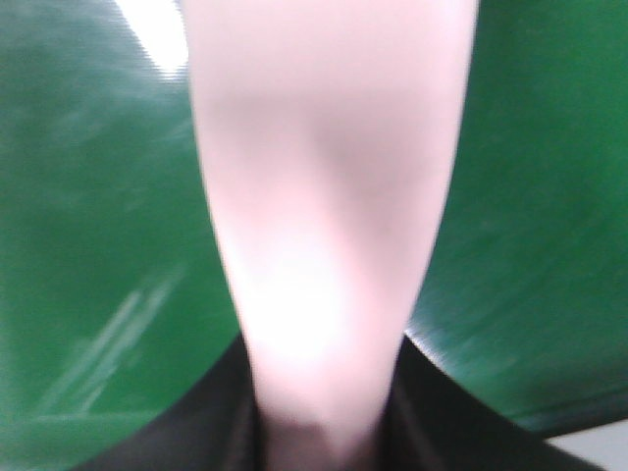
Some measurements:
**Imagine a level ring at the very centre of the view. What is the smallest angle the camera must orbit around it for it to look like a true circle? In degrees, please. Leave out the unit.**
23

